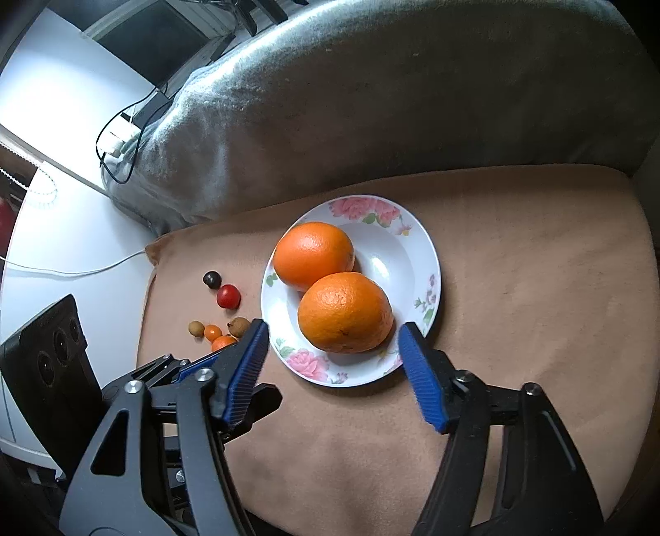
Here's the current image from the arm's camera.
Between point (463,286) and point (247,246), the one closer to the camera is point (463,286).
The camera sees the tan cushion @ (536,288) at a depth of 16 cm.
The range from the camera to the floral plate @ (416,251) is 21 cm.
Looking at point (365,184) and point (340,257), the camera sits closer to point (340,257).
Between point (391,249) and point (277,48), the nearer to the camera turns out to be point (277,48).
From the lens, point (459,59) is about 11 cm away.
